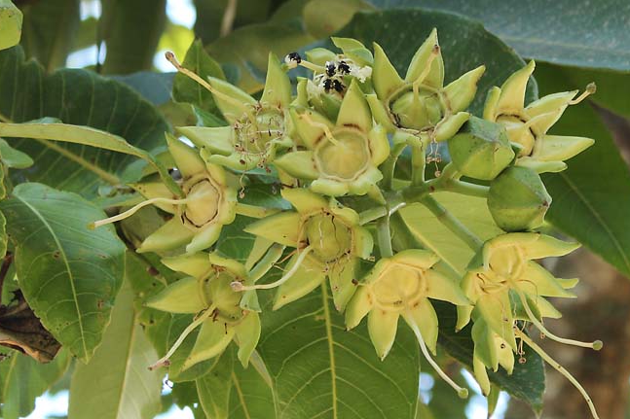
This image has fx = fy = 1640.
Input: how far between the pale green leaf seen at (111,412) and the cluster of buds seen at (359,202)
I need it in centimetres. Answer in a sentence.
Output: The vector from the pale green leaf seen at (111,412) to the cluster of buds seen at (359,202) has a length of 15.6 cm.
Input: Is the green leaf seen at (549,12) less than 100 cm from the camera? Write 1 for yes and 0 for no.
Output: 1
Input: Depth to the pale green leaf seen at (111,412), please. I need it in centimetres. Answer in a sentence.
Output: The camera is separated from the pale green leaf seen at (111,412) by 56.5 cm.
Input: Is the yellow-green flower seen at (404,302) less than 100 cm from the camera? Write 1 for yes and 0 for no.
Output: 1
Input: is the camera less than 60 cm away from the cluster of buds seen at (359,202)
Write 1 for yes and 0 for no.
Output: 1
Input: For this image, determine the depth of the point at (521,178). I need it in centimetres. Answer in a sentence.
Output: The distance from the camera to the point at (521,178) is 43.8 cm.
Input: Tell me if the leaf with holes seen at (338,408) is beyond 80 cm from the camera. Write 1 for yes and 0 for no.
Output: 0
